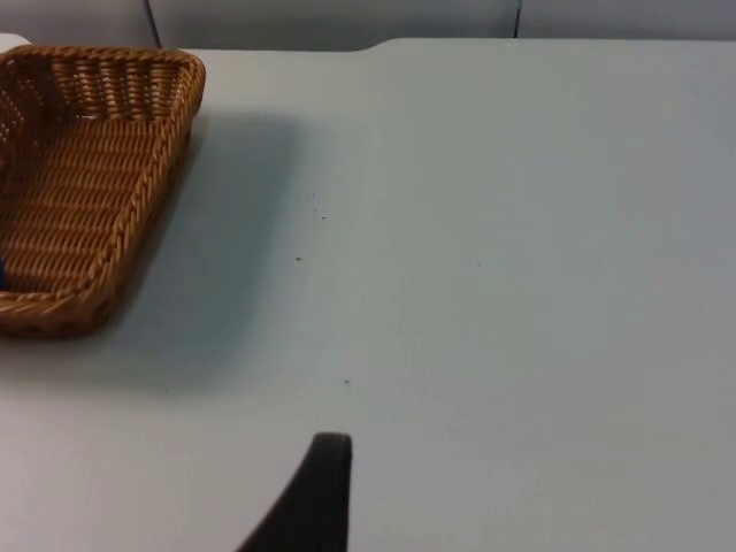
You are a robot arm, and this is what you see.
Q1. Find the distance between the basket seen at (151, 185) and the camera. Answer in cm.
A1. 49.1 cm

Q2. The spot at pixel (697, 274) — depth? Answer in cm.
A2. 48.8 cm

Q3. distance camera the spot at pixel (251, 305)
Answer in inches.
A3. 19.2 in

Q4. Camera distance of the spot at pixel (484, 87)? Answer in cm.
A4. 65.9 cm

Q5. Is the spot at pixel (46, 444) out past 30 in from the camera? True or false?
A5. false

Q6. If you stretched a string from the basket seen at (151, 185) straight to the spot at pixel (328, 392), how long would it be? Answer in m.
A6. 0.195 m

